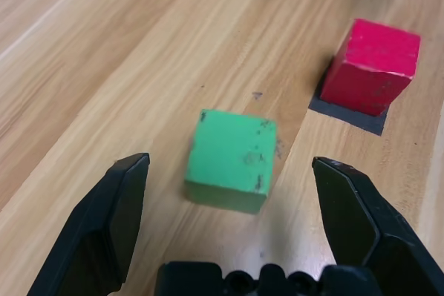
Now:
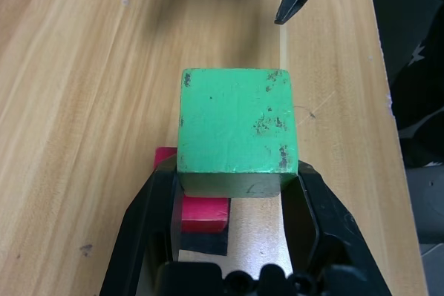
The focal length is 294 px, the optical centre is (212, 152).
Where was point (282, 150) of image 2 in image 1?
moved
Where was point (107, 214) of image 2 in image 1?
[279, 78]
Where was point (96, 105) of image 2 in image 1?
[284, 1]
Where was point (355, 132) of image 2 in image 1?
out of view
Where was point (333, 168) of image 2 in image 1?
out of view
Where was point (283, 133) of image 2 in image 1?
moved
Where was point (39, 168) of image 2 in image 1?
[230, 33]
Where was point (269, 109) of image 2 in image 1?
moved
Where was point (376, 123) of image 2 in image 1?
out of view
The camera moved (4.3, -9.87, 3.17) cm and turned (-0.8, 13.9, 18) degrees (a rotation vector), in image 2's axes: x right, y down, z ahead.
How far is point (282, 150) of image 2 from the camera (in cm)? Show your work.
Match in image 1: it moved, so can't triangulate
Estimated depth ≈ 9.2 cm
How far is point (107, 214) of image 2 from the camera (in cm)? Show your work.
Match in image 1: (279, 78)
Lens distortion: small
With the camera's turn undone = (279, 78) rotated by (0.8, -13.9, -18) degrees = (182, 69)
Shift in y = 69 - 214 = -145 px
Pixels from centre = 69 - 152 = -83 px
Depth = (focal length · move down - pixels from centre · move ahead) / shift = (294 · (-9.87) - (-83) · 3.17) / (-145) = (-2901.78 - (-263.11)) / (-145) = -2638.67 / (-145) = 18.2 cm
